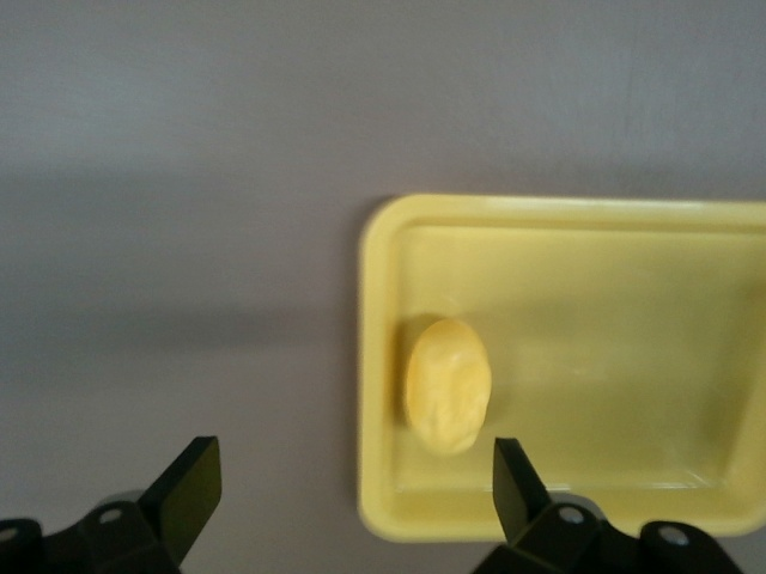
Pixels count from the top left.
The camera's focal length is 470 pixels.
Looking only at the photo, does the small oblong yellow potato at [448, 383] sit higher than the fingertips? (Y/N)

Y

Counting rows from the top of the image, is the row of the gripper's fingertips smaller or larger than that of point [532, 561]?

smaller

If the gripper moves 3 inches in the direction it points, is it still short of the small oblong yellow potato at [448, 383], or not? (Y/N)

Y

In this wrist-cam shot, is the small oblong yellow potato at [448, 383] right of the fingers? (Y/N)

Y

